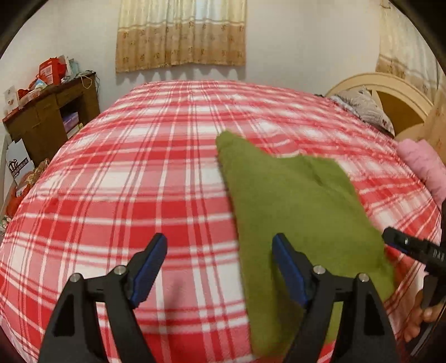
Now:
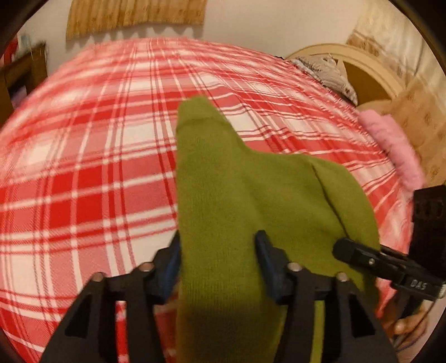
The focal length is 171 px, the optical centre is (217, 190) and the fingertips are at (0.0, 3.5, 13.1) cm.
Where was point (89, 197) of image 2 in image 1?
[174, 226]
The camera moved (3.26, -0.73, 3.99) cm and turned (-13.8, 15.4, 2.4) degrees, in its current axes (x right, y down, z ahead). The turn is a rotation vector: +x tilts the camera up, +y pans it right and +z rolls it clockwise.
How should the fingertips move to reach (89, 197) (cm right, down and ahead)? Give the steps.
Match in image 1: (174, 226)
Lens distortion: too large to triangulate
Depth ~ 14.2 cm
Right of the camera ~ -13.5 cm
Down from the camera ~ 0.7 cm
From the fingertips = (right, down, depth) - fingertips = (-13.5, 0.7, 14.2) - (0.0, 3.5, 13.1) = (-13.5, -2.8, 1.1) cm
If I closed now, would that point be between the fingertips? no
